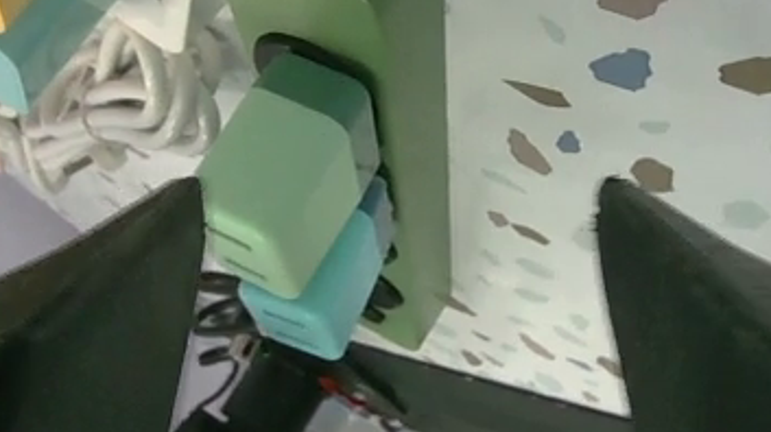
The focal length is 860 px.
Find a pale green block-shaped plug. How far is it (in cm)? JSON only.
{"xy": [287, 171], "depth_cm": 19.1}
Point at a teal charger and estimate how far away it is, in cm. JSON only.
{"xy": [9, 66], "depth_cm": 19.5}
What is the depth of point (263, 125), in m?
0.196
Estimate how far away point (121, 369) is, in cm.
10.7
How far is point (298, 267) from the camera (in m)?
0.202
